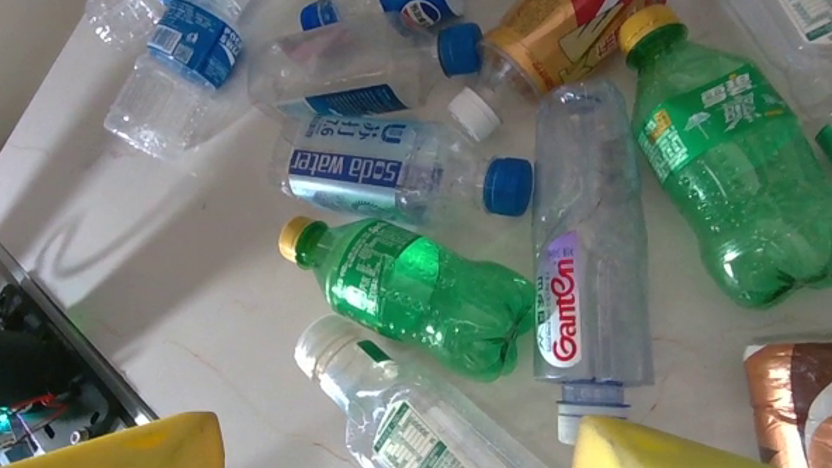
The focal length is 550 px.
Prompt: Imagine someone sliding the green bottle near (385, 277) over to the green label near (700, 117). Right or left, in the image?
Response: Right

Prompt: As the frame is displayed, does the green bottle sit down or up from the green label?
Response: Down

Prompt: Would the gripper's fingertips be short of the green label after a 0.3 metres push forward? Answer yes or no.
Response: No

